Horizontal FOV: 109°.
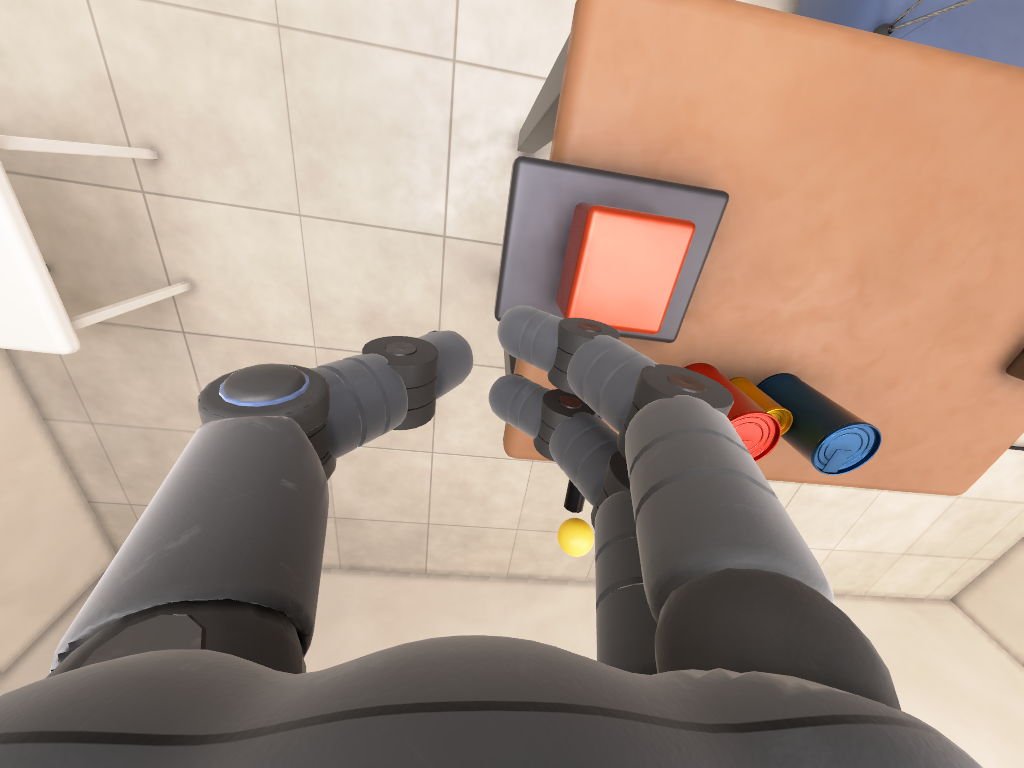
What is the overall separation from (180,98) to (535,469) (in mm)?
1435

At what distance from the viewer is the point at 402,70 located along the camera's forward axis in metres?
0.849

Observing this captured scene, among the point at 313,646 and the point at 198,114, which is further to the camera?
the point at 313,646

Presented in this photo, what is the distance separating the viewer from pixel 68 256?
100.5 cm

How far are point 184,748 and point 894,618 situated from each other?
291.2cm

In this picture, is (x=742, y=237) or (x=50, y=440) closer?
(x=742, y=237)

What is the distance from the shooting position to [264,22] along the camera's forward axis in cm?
80.0

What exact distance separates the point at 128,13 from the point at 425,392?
1.294 metres

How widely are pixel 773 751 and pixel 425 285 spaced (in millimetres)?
1135

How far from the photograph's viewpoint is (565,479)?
1471mm

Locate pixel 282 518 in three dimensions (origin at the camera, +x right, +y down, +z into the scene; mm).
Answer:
(-38, 22, 62)

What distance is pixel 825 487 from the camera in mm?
1557

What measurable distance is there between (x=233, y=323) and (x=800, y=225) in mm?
1345

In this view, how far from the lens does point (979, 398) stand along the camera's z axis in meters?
0.398

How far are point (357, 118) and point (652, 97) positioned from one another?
89.7cm

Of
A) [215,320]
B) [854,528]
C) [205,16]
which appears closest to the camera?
[205,16]

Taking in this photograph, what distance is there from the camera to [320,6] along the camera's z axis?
79.2 centimetres

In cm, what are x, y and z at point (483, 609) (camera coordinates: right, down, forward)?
(-12.4, 97.7, 160.5)

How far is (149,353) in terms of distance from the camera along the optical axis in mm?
1146

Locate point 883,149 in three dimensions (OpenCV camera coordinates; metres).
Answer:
(0.282, -0.178, 0.281)

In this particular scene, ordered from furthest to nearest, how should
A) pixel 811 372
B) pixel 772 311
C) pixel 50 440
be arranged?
pixel 50 440 → pixel 811 372 → pixel 772 311

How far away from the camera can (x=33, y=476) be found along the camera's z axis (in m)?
1.231

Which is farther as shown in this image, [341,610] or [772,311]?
[341,610]
